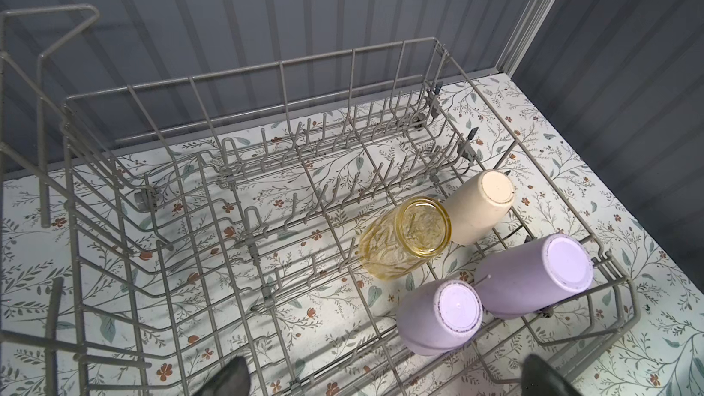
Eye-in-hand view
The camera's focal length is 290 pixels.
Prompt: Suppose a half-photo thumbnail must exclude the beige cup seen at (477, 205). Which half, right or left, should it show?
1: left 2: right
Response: 1

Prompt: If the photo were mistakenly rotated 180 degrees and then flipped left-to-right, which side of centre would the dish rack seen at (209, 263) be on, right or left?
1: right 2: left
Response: 2

